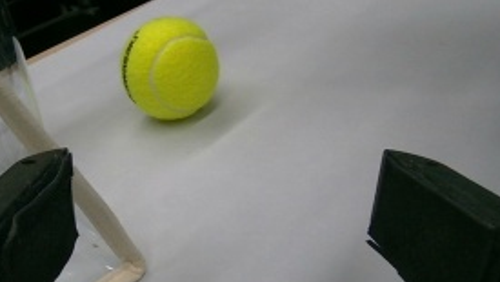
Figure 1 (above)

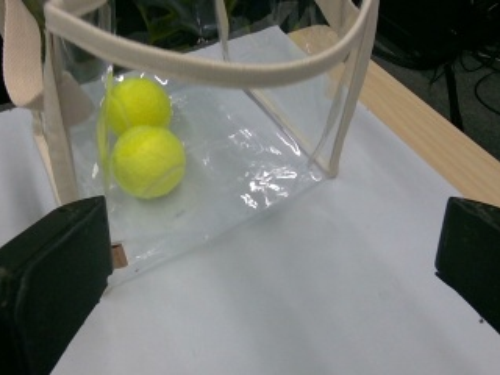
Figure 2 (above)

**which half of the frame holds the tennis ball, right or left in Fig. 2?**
left

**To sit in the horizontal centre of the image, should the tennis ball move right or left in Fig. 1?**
right

